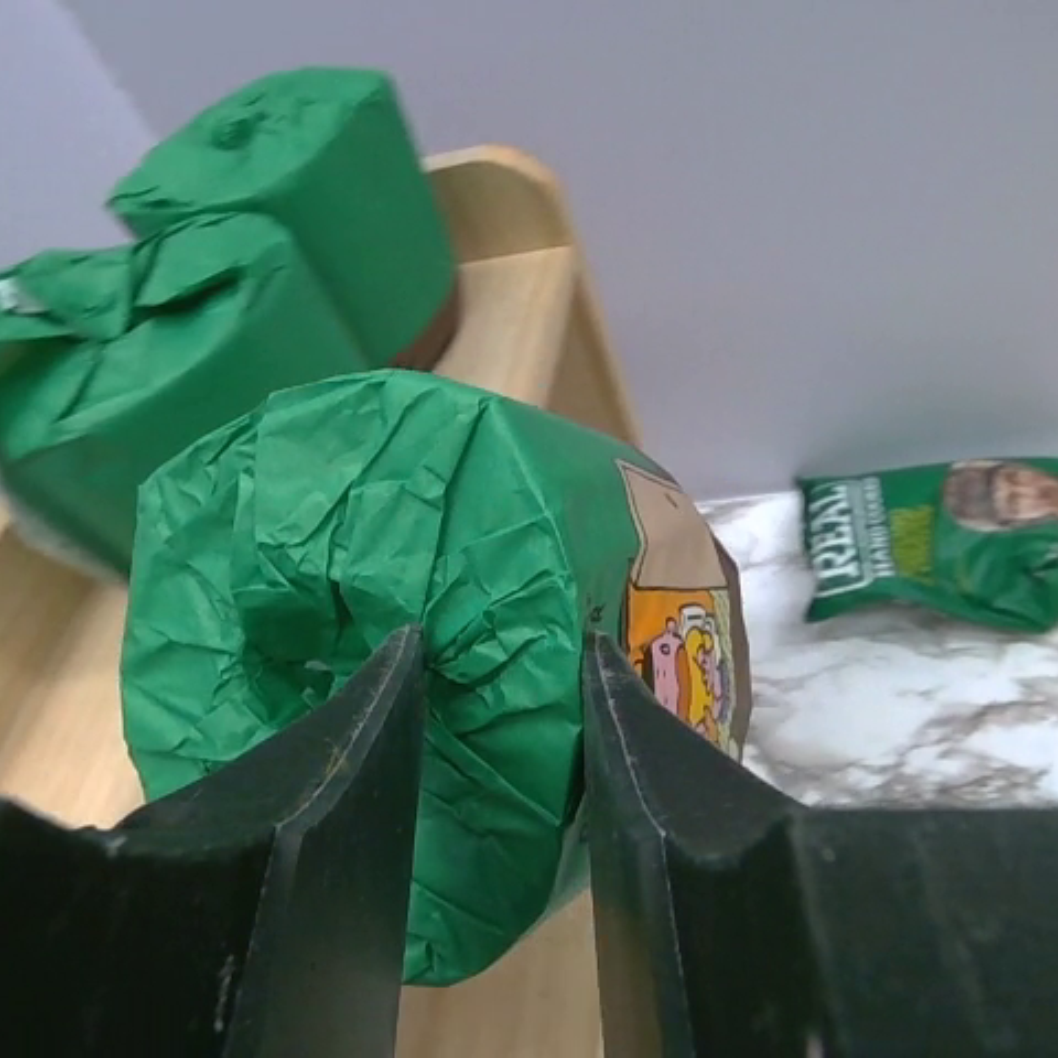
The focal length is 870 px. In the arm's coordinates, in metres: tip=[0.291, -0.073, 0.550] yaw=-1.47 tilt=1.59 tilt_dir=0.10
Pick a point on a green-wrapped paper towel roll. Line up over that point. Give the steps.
Green-wrapped paper towel roll: pixel (305, 148)
Where the gripper would land: (506, 648)
Gap right in the image: about -0.084 m
Gap up in the image: about 0.232 m
Image right, in the arm's axes = (cos(yaw), sin(yaw)) = (cos(-1.47), sin(-1.47)) = (0.101, -0.995)
Image up, in the arm's axes = (-sin(yaw), cos(yaw)) = (0.995, 0.101)
Move = gap right * image right + gap up * image up = -0.084 * (0.101, -0.995) + 0.232 * (0.995, 0.101) = (0.222, 0.107) m
Goal = tip + move = (0.291, -0.073) + (0.222, 0.107) = (0.513, 0.034) m
Distance to move = sqrt(0.222^2 + 0.107^2) = 0.246 m
Lined up already (within 0.02 m)? 0.246 >= 0.02, so no
